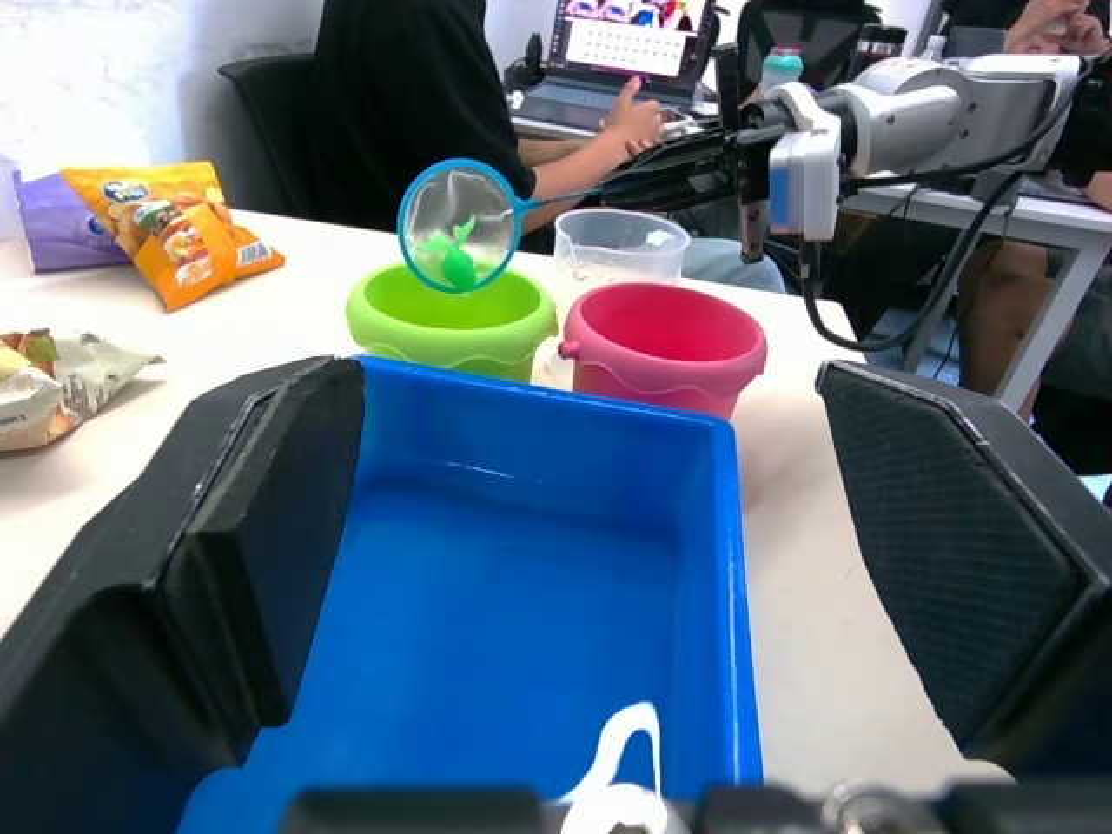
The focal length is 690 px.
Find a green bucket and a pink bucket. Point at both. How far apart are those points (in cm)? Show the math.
Green bucket: pixel (489, 330), depth ≈ 36.3 cm
Pink bucket: pixel (662, 334), depth ≈ 41.7 cm
Difference in the image plane ≈ 10.1 cm
Depth difference = 41.7 - 36.3 = 5.4 cm
Straight-line distance = √(difference in the image plane² + depth difference²) = √(10.1² + 5.4²) = 11.5 cm
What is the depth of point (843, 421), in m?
0.09
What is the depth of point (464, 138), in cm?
91.4
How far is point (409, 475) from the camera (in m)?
0.36
